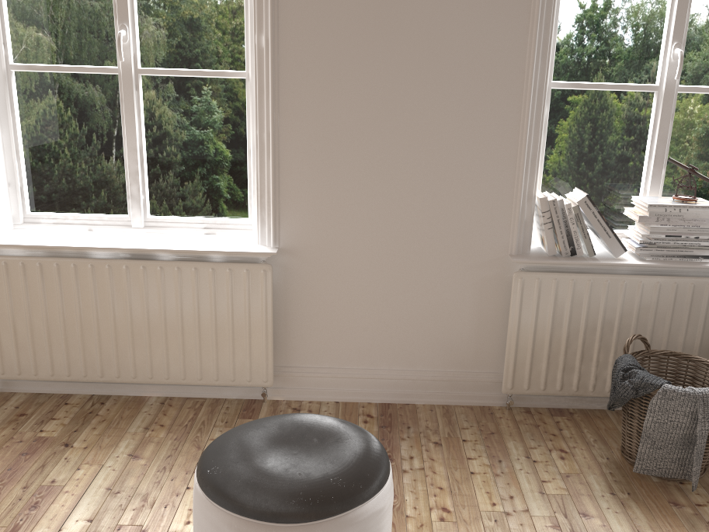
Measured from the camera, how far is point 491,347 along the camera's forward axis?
9.43 ft

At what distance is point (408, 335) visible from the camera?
287 centimetres

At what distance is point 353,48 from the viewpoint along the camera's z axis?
8.41 ft

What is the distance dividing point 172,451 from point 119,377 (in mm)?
505

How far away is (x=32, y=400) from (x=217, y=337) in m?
0.83

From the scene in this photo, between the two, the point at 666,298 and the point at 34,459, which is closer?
the point at 34,459

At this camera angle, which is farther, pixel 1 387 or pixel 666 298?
pixel 1 387

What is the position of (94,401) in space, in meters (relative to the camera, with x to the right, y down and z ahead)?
(-1.09, 0.56, 2.89)

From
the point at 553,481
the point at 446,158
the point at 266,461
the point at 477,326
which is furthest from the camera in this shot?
the point at 477,326

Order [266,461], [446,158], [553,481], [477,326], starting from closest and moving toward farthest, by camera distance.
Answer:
1. [266,461]
2. [553,481]
3. [446,158]
4. [477,326]

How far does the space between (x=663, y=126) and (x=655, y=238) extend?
1.54 ft

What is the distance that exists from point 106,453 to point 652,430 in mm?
1934

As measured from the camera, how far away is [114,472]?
2.39 m

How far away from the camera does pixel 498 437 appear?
2671 mm

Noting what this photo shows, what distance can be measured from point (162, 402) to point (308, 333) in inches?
26.7

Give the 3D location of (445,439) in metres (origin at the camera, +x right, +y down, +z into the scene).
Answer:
(0.35, 0.67, 2.65)

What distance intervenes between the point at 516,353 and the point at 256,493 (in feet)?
4.95

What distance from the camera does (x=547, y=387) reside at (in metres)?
2.84

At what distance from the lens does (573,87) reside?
109 inches

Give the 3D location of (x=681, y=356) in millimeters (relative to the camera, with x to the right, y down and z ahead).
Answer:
(1247, 347, 2595)

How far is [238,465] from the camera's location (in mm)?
1676

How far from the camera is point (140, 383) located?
9.43ft

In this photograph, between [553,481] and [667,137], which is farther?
[667,137]
